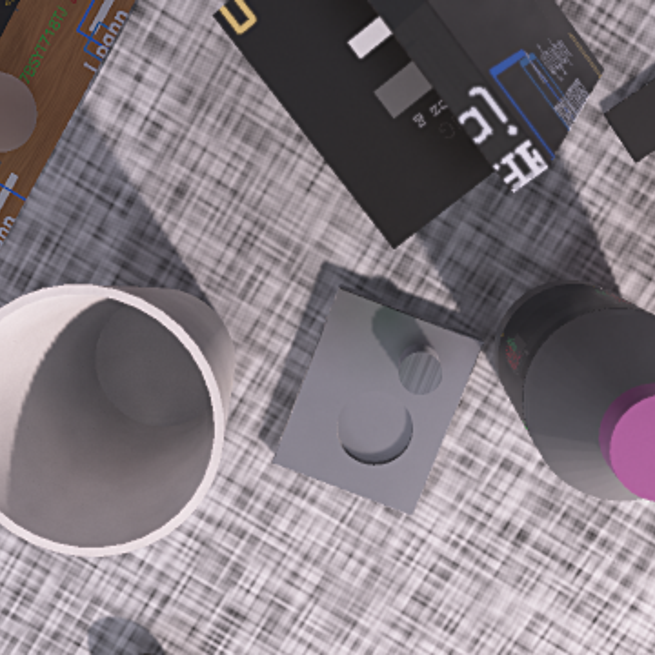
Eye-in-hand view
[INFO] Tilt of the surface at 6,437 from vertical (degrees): 7
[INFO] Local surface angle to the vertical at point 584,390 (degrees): 31
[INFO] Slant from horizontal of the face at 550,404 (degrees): 59
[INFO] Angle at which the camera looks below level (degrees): 80
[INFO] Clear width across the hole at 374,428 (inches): 1.2
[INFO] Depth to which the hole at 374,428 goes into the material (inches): 0.2
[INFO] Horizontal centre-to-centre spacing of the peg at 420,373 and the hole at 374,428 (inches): 1.3
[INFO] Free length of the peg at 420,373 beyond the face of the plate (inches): 0.7
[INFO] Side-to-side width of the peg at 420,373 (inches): 0.7
